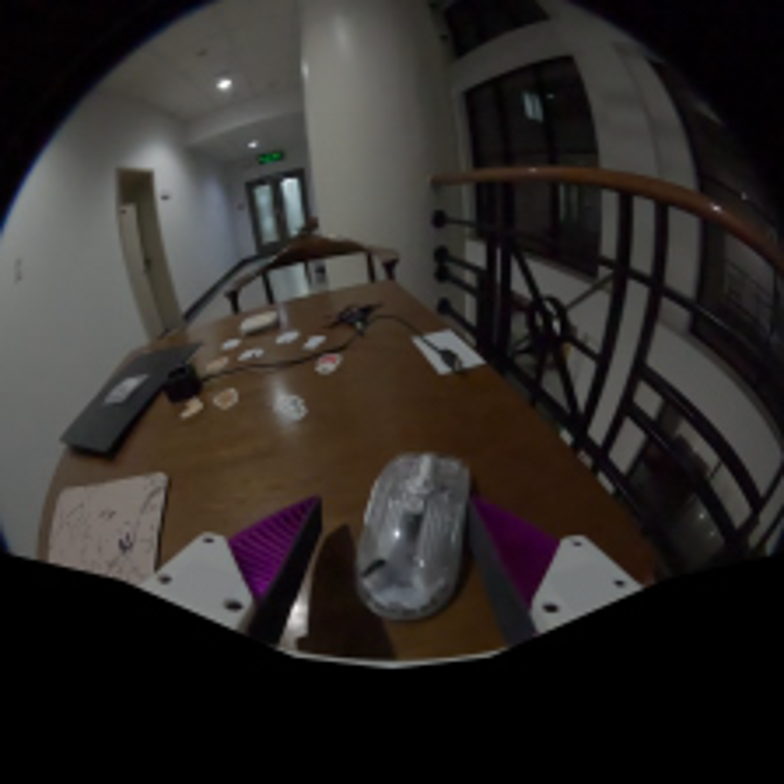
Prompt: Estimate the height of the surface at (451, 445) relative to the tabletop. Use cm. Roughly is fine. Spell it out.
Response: zero centimetres

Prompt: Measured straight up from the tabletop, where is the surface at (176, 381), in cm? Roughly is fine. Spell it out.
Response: three centimetres

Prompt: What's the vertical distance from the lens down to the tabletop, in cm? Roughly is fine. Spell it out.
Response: nineteen centimetres

